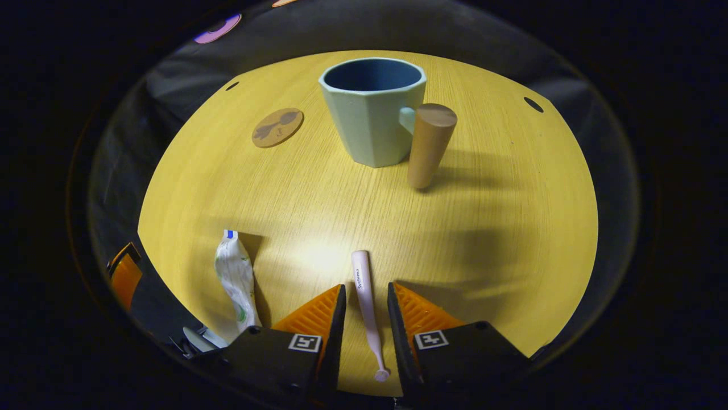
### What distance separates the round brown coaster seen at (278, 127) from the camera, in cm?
21.0 centimetres.

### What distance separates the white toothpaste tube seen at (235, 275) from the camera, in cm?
13.3 centimetres.

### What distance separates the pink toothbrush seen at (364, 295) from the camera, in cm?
13.7 centimetres.

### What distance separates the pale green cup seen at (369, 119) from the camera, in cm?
11.0 centimetres.

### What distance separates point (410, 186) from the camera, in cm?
16.8 centimetres.

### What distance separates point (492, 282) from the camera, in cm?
13.0 centimetres.

